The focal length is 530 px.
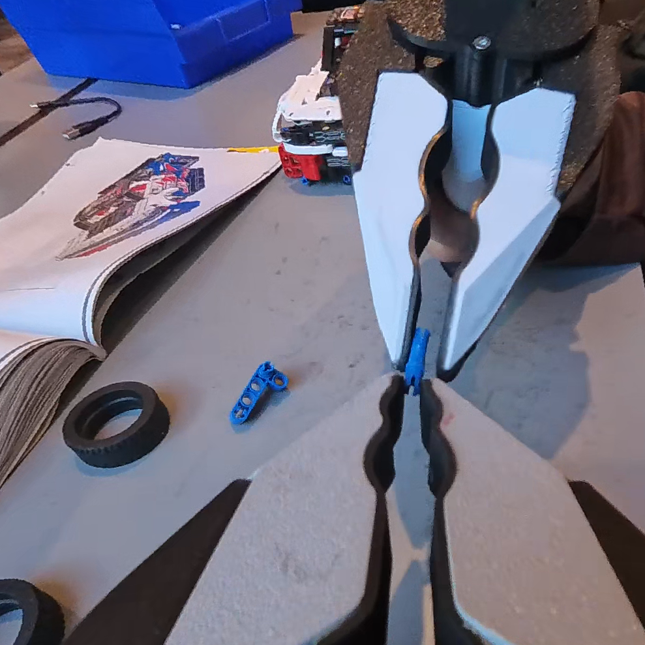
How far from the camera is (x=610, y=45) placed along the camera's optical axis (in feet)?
0.604

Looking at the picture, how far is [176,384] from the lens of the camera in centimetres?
28.4

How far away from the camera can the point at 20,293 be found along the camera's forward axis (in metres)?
0.336

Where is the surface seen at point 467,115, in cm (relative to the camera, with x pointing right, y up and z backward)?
(5.6, 7.3, -20.7)

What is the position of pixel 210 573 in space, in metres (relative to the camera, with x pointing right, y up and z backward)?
(-0.016, -0.038, -0.075)

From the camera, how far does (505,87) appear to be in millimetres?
196

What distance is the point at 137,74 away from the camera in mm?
711

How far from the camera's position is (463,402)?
113mm

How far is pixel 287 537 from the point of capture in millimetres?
80

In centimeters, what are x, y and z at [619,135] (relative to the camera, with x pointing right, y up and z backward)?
(16.2, 9.8, -28.6)

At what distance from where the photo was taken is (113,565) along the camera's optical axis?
20.6 cm

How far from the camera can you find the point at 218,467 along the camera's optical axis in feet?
0.764
